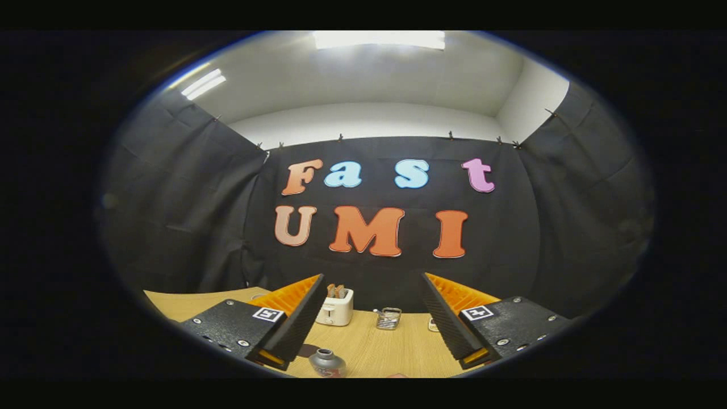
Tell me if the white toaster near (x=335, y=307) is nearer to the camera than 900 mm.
Yes
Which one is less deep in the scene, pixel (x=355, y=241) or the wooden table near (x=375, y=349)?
wooden table near (x=375, y=349)
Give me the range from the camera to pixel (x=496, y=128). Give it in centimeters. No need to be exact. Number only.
148
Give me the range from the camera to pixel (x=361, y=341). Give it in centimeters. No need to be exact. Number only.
53
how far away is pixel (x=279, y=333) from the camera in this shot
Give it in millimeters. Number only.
62
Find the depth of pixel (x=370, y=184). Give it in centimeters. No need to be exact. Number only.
101
